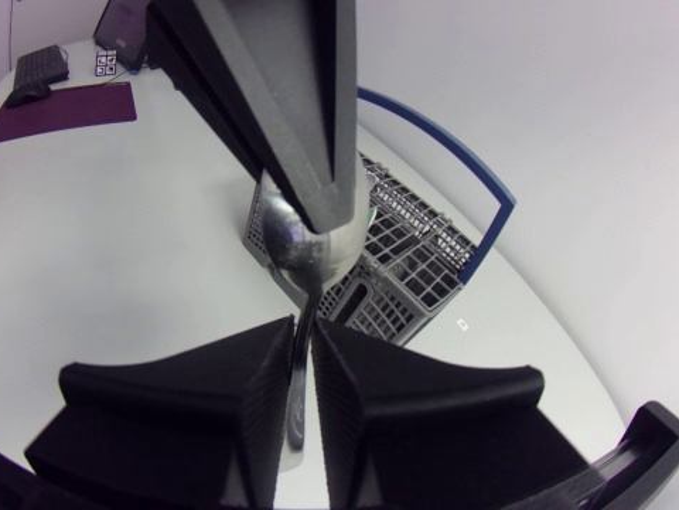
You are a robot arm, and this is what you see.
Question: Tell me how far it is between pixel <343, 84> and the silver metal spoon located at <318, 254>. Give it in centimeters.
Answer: 3.7cm

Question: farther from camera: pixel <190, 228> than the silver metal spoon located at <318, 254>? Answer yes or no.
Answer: yes

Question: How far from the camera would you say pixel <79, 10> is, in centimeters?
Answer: 67.5cm

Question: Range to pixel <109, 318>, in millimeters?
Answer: 244mm

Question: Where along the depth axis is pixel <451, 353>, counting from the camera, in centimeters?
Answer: 38.0cm

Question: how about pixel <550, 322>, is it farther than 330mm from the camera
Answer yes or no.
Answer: yes

